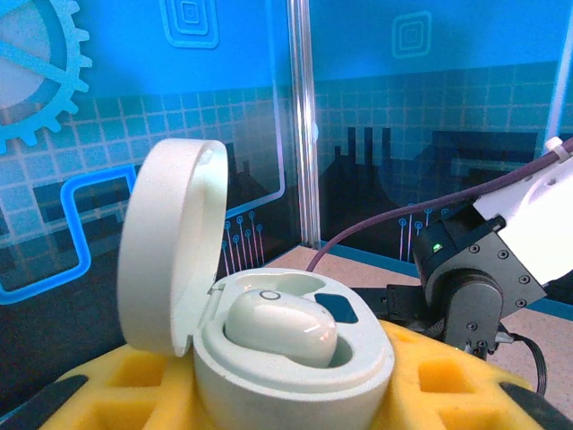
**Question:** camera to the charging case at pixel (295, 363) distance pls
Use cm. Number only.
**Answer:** 5.6

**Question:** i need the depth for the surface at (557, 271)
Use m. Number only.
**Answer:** 0.214

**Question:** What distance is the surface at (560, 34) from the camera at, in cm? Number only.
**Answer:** 52.3

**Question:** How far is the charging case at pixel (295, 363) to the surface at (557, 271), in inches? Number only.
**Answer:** 9.1

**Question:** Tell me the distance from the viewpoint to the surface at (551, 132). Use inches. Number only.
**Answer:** 22.1

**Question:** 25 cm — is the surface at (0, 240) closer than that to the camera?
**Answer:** No.

